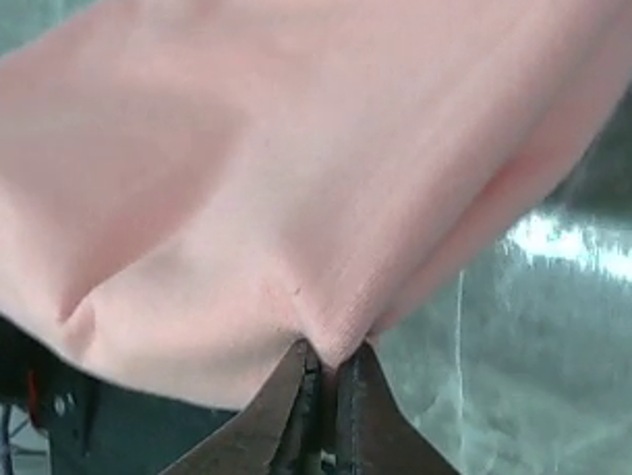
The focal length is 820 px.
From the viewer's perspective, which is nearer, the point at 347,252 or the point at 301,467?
the point at 301,467

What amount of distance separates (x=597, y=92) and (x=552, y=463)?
150 millimetres

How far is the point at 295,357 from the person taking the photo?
13.3 centimetres

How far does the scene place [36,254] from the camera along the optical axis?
21.1 centimetres

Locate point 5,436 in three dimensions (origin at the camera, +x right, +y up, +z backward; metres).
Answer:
(-0.227, -0.146, -0.605)

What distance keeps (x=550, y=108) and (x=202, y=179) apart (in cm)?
9.6

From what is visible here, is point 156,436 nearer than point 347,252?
No

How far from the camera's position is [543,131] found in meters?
0.188

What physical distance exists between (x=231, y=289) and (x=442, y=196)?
1.80 inches

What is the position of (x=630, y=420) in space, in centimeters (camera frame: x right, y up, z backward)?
(10.6, -6.1, -26.6)

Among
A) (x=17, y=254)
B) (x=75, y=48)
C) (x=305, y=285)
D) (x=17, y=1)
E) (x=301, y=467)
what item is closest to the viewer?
(x=301, y=467)

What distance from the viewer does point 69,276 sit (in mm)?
203

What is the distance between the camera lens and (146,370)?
0.186 m

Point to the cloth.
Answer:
[305,117]

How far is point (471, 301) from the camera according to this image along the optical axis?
0.305 meters

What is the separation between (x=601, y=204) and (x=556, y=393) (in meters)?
0.070

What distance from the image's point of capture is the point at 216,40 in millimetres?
293

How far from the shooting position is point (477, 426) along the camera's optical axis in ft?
1.021
